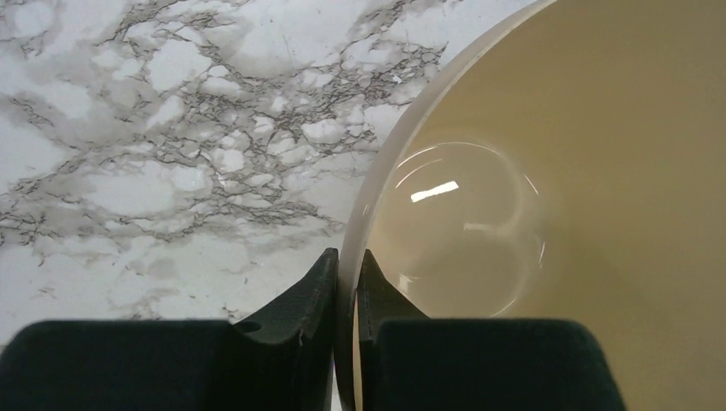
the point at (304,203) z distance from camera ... 35.7 cm
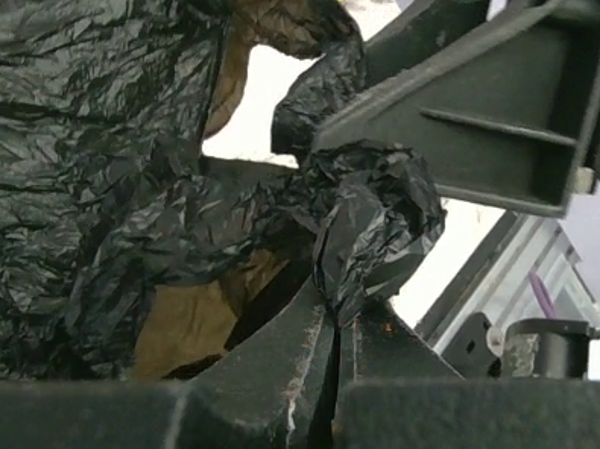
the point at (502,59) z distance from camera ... 19.0 cm
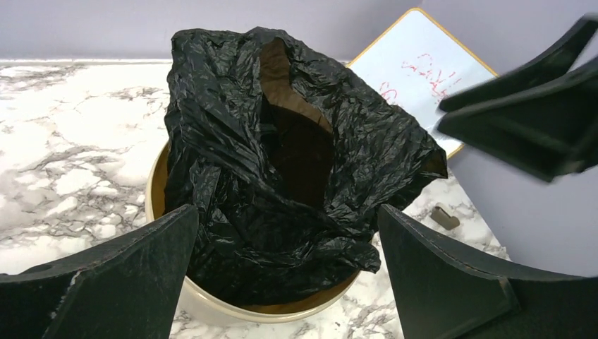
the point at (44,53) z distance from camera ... 55.8 cm
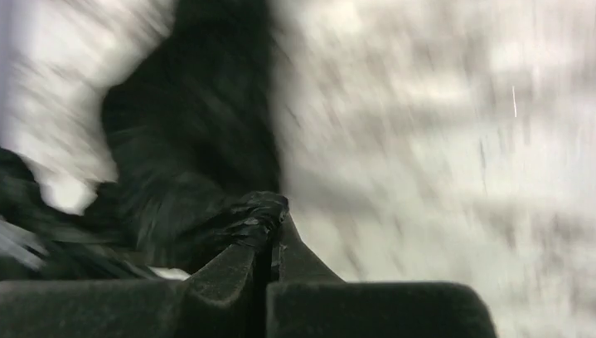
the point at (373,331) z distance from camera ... 3.1 cm
